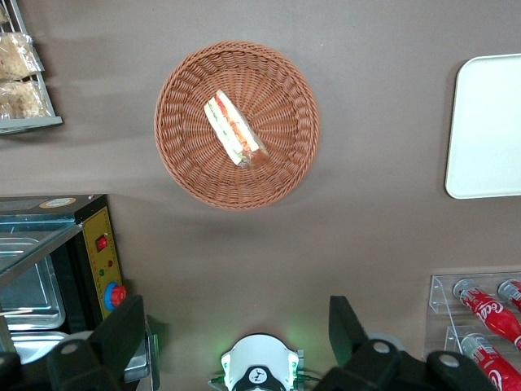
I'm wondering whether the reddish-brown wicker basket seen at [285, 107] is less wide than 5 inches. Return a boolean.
false
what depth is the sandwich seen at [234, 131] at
20.3 inches
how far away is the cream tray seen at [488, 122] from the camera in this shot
23.4 inches
